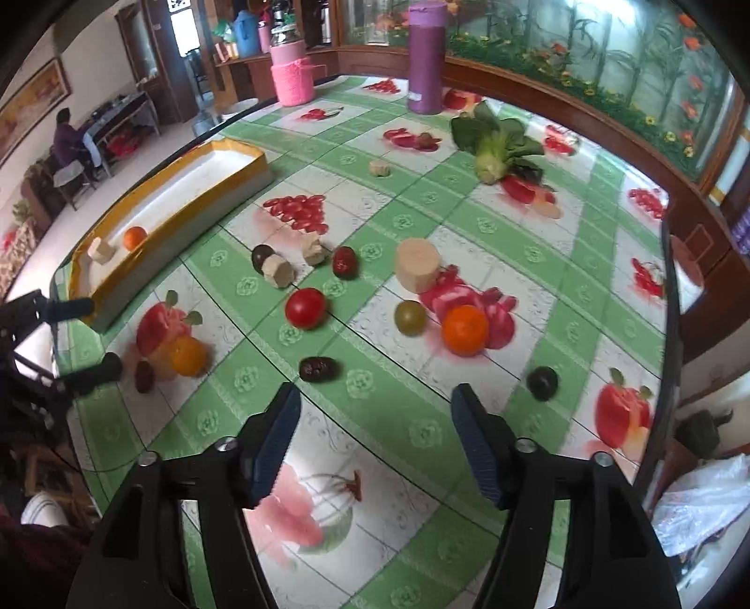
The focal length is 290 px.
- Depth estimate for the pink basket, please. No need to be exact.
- 41 cm
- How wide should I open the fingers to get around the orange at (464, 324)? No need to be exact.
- 3 cm
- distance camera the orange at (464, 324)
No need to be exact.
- 19 cm
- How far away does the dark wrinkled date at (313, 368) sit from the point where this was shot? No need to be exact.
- 19 cm
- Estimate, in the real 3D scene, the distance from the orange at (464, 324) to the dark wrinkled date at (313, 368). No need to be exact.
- 11 cm
